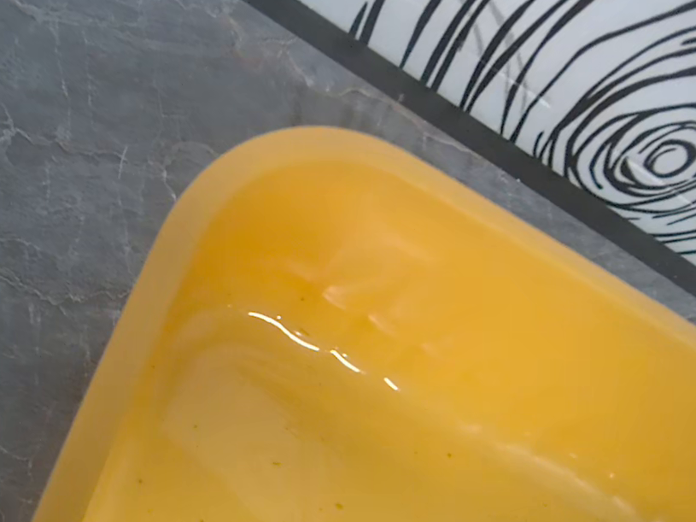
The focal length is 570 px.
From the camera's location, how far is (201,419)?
168 mm

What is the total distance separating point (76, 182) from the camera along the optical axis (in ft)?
0.58

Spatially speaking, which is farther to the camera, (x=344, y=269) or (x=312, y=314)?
(x=312, y=314)

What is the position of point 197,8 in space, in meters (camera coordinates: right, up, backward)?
(-0.060, 0.091, -0.231)

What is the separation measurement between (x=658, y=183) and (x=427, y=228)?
0.24 meters

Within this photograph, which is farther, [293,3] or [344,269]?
[293,3]

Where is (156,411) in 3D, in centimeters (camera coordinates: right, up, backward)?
(-5.6, -4.2, -16.0)

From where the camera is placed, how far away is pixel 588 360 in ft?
0.64

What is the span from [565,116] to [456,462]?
0.18m

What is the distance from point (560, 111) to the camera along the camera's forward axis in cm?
33.0

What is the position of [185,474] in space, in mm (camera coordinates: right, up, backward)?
(-47, -60, -160)

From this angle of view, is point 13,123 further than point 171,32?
No

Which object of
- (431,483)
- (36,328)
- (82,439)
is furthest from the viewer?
(431,483)

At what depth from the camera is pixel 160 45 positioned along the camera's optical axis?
0.705ft

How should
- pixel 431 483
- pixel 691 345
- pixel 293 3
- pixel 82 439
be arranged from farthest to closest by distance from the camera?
1. pixel 293 3
2. pixel 431 483
3. pixel 691 345
4. pixel 82 439

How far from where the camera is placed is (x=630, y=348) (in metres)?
0.19

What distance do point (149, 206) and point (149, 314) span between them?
0.310ft

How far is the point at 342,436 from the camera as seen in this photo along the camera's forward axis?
0.640 feet

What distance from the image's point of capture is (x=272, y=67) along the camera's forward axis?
0.24m

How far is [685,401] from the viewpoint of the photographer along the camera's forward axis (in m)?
0.20

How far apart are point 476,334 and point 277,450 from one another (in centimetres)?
6.8

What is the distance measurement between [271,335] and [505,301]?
68 millimetres

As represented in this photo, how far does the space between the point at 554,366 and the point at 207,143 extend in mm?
132
